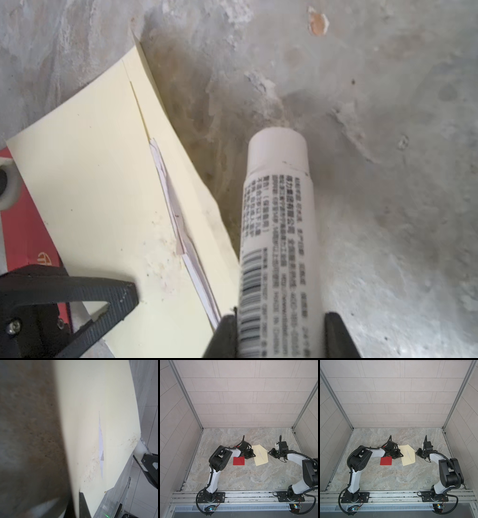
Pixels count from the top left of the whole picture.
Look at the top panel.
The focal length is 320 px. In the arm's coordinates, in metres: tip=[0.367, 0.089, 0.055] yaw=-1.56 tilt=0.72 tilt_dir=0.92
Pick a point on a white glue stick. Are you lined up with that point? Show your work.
White glue stick: pixel (278, 230)
Going straight down, the gripper lands at: (329, 277)
Offset right in the image ≈ 0.001 m
Offset up in the image ≈ 0.029 m
Image right, in the arm's axes = (cos(yaw), sin(yaw)) = (cos(-1.56), sin(-1.56)) = (0.011, -1.000)
Image up, in the arm's axes = (-sin(yaw), cos(yaw)) = (1.000, 0.011)
Move = offset right * image right + offset up * image up = 0.001 * (0.011, -1.000) + 0.029 * (1.000, 0.011) = (0.029, -0.001) m
Target = tip + move = (0.367, 0.089) + (0.029, -0.001) = (0.396, 0.088) m
Length of the move = sqrt(0.029^2 + (-0.001)^2) = 0.029 m
Lined up (within 0.02 m)? 0.029 >= 0.02, so no
